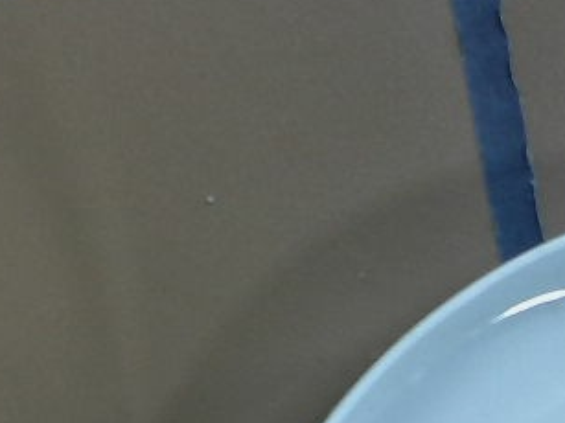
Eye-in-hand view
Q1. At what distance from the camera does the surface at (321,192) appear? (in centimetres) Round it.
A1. 16 cm

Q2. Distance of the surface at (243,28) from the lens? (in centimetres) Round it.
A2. 16 cm

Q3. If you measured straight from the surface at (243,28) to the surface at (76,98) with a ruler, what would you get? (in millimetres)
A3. 33 mm

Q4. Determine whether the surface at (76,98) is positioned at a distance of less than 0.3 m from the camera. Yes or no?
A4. Yes

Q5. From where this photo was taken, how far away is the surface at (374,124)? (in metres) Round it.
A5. 0.16 m

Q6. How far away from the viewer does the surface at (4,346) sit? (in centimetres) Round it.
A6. 15 cm

